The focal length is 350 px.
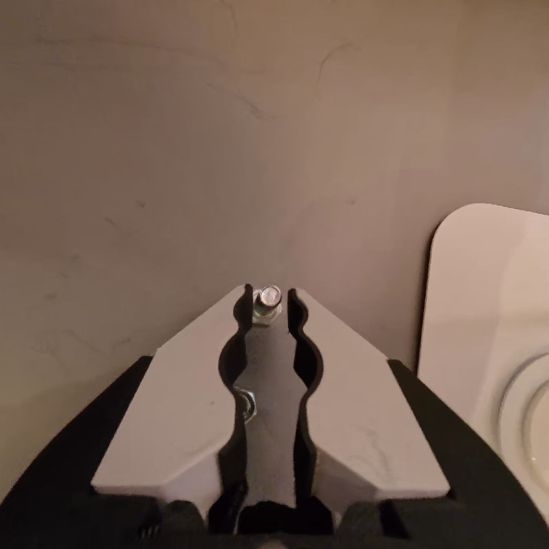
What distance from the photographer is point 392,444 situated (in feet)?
0.221

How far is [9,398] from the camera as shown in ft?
0.495

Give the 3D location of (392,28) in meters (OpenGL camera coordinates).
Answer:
(0.066, 0.133, -0.219)

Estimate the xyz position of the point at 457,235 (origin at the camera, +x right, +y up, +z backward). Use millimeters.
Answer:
(97, 18, -190)

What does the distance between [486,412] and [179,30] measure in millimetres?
254

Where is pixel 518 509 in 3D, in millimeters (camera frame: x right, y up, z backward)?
(42, -41, -55)

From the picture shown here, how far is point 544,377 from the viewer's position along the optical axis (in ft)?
0.564

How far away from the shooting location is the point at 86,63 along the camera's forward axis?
0.194m

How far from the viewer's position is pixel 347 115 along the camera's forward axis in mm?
204

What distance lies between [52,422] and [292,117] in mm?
193

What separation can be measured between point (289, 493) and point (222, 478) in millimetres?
110

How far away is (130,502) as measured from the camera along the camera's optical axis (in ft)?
0.182

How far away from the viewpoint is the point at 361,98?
20.7 centimetres

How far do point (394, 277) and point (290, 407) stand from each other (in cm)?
8.6

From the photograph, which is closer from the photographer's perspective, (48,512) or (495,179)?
(48,512)

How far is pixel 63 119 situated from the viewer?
0.186m

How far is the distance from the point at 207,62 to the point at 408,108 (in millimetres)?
111

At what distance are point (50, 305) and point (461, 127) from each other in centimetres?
23.5

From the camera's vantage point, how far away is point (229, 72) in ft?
0.662
